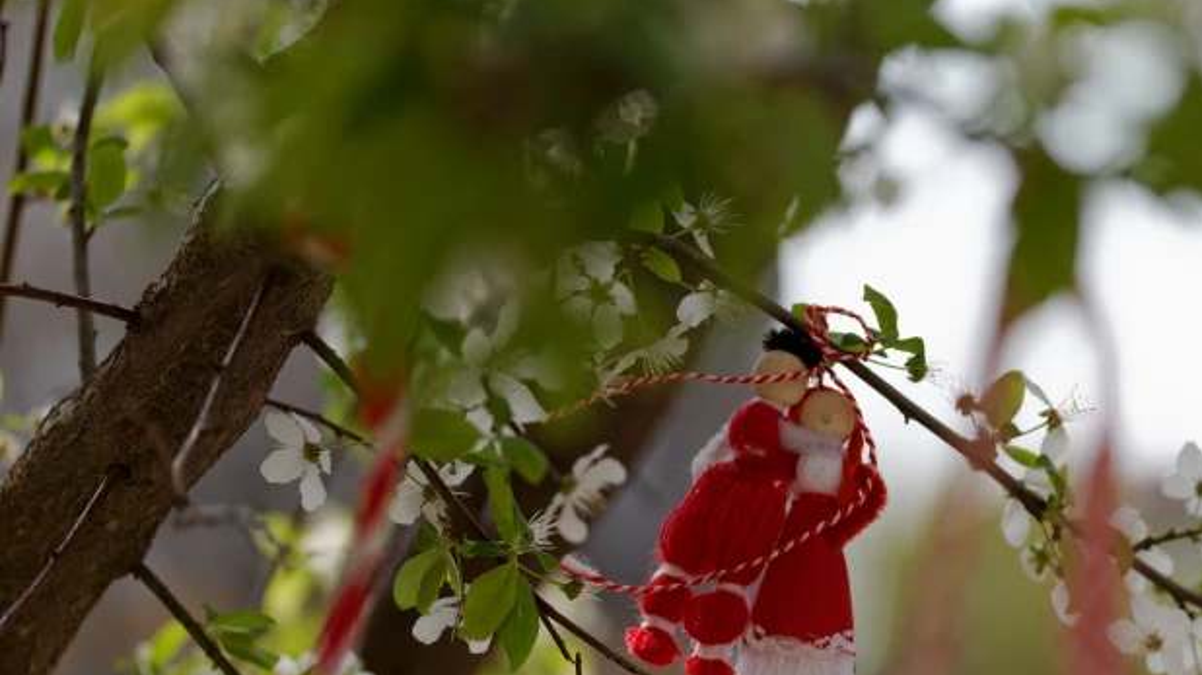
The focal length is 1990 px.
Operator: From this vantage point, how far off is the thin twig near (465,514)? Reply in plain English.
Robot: The depth of the thin twig near (465,514) is 435 millimetres.
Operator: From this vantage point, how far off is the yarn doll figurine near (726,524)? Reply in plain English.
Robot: The depth of the yarn doll figurine near (726,524) is 443 millimetres.
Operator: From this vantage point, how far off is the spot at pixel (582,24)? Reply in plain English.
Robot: The depth of the spot at pixel (582,24) is 275 millimetres.
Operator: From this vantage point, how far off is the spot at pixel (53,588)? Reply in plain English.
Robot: The depth of the spot at pixel (53,588) is 482 millimetres.
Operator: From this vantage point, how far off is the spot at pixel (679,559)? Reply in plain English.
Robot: The depth of the spot at pixel (679,559) is 443 millimetres.
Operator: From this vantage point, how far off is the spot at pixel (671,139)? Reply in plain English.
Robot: The depth of the spot at pixel (671,139) is 281 millimetres.
